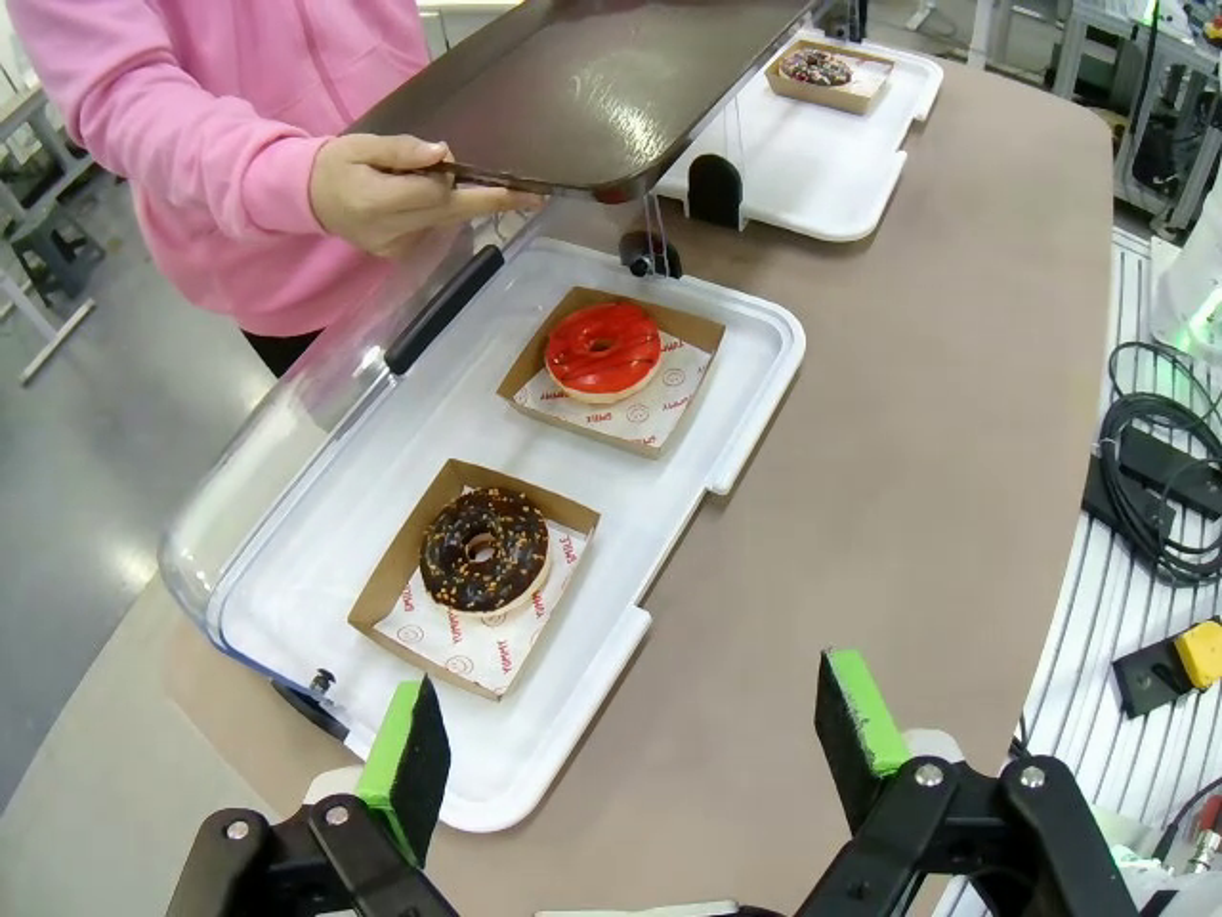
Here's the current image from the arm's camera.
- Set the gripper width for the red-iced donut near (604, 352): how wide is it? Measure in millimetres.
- 88 mm or so.
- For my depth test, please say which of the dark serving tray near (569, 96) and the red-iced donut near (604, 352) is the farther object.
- That would be the red-iced donut.
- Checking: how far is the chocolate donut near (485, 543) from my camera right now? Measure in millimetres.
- I'd estimate 462 mm.
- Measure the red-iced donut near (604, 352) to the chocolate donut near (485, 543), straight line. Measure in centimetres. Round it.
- Looks like 18 cm.
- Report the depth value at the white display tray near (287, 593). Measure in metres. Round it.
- Roughly 0.50 m from the viewpoint.
